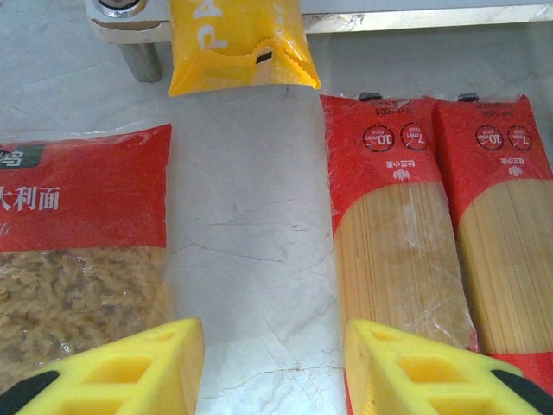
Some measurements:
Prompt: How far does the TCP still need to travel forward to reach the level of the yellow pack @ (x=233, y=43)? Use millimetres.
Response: Around 117 millimetres to go.

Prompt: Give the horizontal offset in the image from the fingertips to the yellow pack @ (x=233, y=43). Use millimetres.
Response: Estimate: 19 millimetres to the left.

